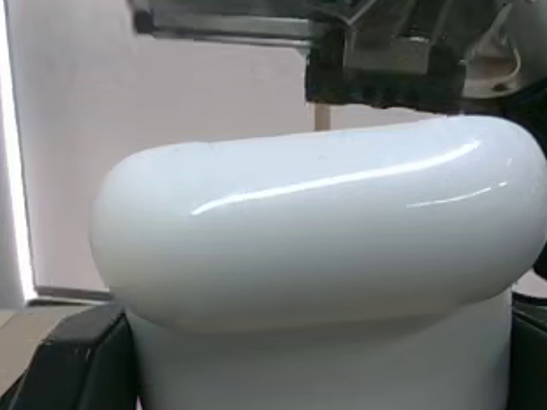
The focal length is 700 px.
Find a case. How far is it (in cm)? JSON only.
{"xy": [322, 312], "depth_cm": 7.8}
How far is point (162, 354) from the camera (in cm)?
8.9
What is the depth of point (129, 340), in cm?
9.4
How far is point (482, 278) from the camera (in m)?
0.08
